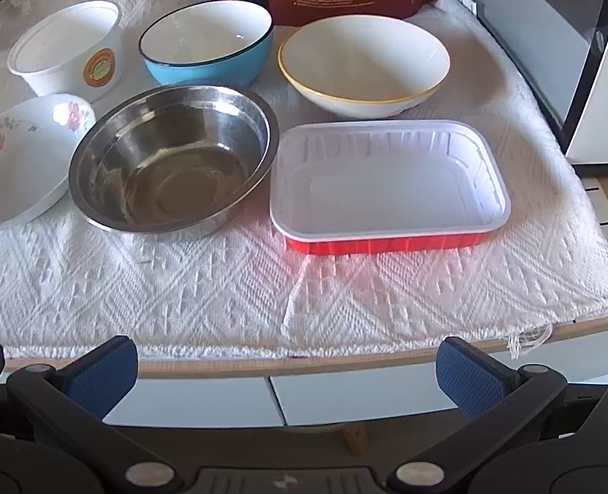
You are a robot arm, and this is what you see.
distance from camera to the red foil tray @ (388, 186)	36.2 centimetres
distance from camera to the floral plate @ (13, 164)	41.7 centimetres
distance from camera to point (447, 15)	52.3 centimetres
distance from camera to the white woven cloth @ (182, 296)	32.2 centimetres
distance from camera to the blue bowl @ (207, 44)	45.9 centimetres
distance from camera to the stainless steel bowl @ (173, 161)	39.9 centimetres
